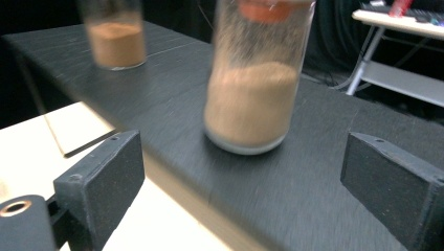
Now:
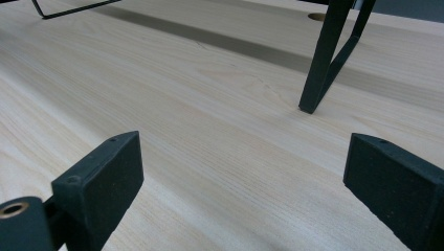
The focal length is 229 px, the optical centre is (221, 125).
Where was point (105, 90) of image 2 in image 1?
out of view
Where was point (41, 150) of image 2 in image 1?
out of view
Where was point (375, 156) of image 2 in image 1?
on the gripper
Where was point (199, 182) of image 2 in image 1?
out of view
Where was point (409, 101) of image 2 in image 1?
out of view
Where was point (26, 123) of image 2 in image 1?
out of view
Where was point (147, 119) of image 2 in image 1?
out of view
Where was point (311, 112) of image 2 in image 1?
out of view
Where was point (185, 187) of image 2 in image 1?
out of view
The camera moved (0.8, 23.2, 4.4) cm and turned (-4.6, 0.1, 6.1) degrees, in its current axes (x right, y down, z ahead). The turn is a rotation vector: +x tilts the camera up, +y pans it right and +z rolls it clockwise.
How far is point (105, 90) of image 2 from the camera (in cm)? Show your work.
Match in image 1: out of view, so can't triangulate
Estimated depth ≈ 23.2 cm
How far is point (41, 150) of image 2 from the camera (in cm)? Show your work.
Match in image 1: out of view, so can't triangulate
Estimated depth ≈ 17.1 cm
